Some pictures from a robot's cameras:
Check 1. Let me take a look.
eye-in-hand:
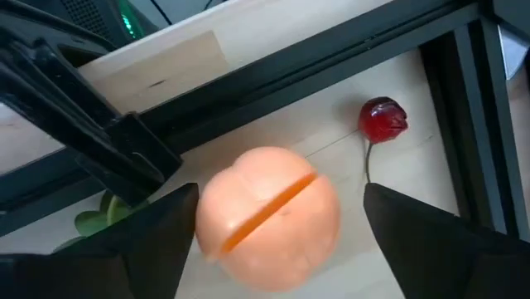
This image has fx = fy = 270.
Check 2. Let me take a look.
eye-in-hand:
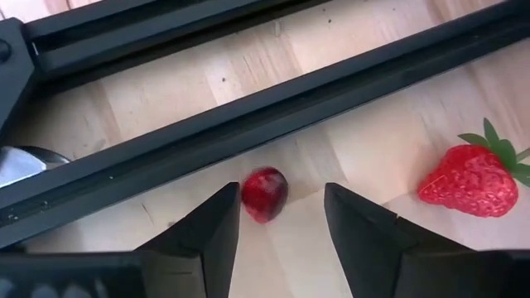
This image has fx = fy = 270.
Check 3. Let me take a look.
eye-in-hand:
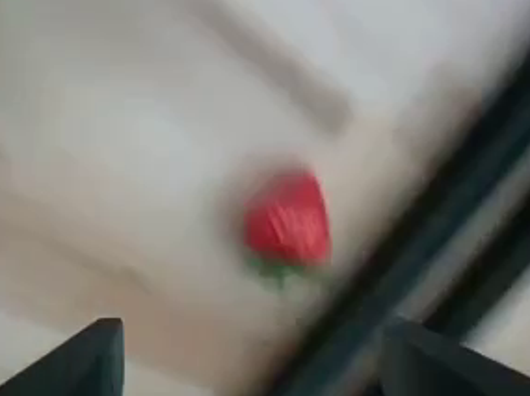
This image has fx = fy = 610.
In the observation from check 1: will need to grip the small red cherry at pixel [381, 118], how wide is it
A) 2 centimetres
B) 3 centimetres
A
